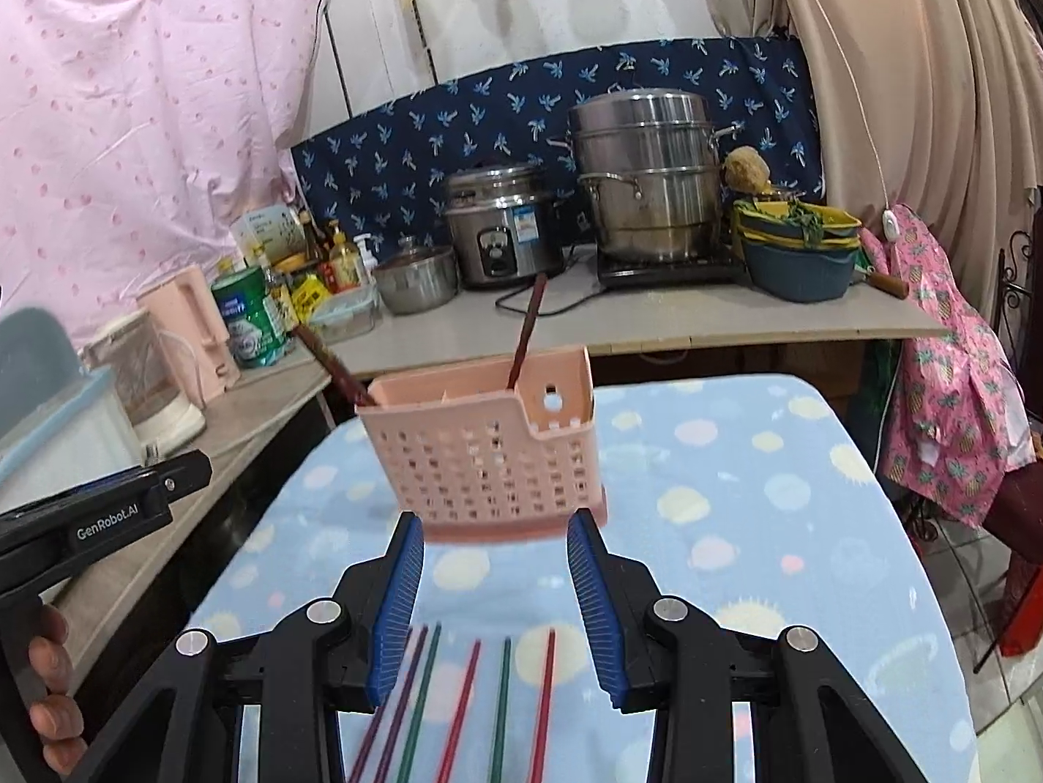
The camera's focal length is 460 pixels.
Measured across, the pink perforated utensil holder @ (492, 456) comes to 18.0 cm.
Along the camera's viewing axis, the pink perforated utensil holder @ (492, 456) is 35.4 cm out.
